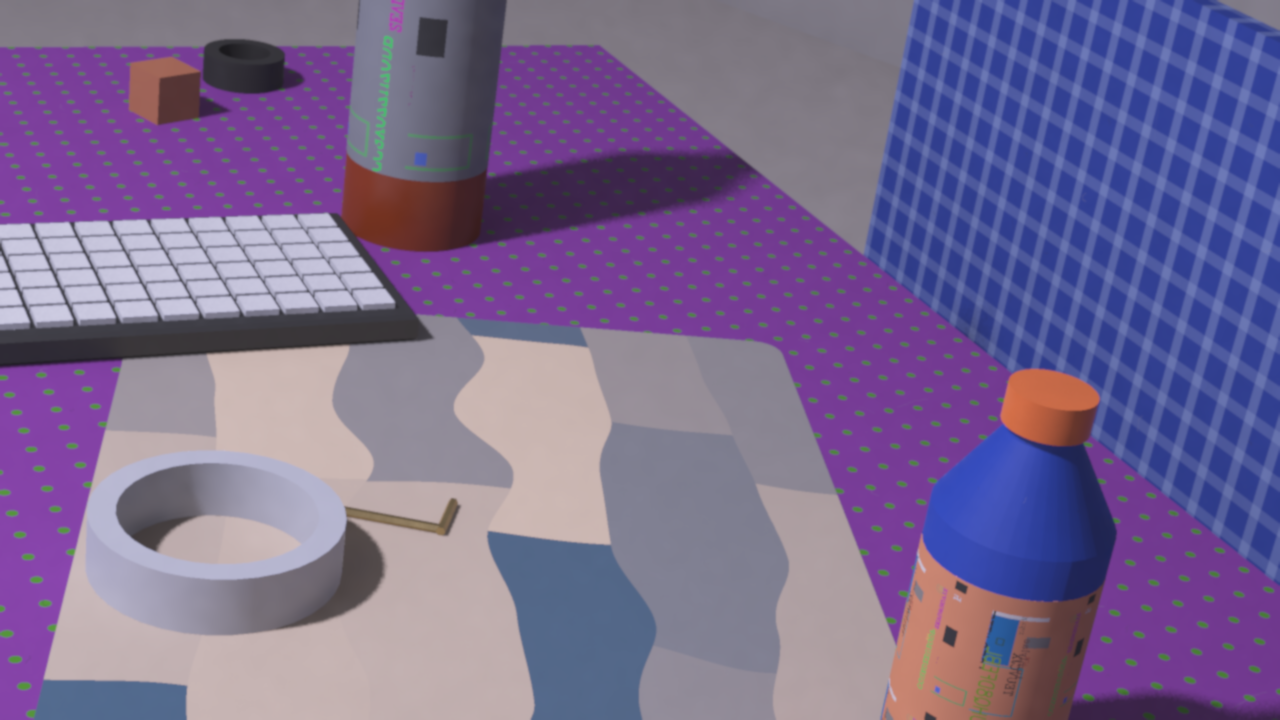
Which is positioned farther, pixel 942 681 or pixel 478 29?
pixel 478 29

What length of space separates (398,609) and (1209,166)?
724 mm

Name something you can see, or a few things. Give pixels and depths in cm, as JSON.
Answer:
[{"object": "hex key", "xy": [405, 521], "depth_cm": 85.7}, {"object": "block", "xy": [164, 90], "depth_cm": 122.7}]

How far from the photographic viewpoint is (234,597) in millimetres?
765

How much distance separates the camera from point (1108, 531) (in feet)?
2.300

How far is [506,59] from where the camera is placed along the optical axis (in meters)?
1.439

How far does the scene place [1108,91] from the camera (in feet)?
4.630

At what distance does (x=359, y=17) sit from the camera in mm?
1089

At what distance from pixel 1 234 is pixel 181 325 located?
12.2cm

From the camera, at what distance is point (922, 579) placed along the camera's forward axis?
0.716 metres

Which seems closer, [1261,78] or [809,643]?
[809,643]

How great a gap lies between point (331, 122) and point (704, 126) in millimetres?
2137

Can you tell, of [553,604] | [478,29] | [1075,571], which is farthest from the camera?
[478,29]

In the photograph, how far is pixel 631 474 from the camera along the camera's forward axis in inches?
36.47

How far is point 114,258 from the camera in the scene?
1.015 meters

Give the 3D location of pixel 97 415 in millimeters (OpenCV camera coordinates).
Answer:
(-233, 24, 909)

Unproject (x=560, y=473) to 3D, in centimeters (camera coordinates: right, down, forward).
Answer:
(-3.5, 4.9, 91.8)

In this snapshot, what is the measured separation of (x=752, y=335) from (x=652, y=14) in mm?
2913
